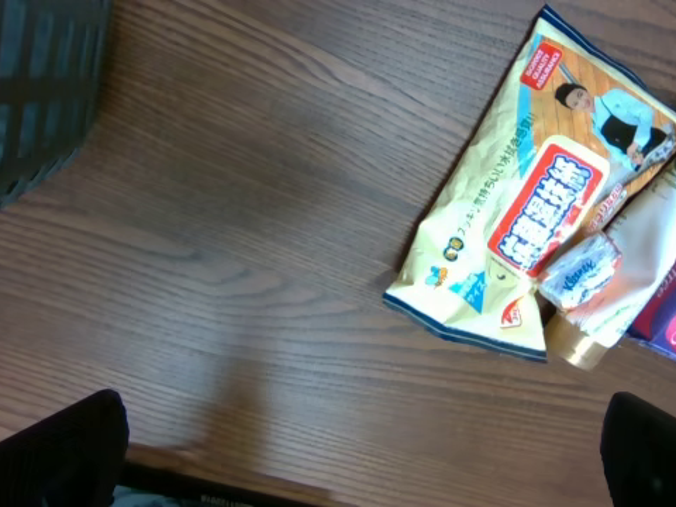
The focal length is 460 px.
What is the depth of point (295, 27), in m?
0.296
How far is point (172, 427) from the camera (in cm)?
38.4
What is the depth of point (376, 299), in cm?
36.5
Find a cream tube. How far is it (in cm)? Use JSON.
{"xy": [648, 231], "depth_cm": 33.2}
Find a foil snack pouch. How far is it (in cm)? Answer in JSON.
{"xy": [576, 140], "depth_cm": 32.3}
